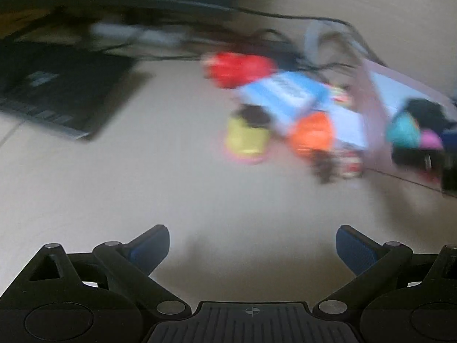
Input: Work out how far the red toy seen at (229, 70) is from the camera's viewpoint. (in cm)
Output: Its depth is about 33.3 cm.
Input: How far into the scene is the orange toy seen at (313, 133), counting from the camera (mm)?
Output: 290 mm, roughly.
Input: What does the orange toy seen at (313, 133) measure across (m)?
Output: 0.037 m wide.
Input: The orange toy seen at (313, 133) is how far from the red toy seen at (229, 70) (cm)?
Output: Approximately 13.3 cm.
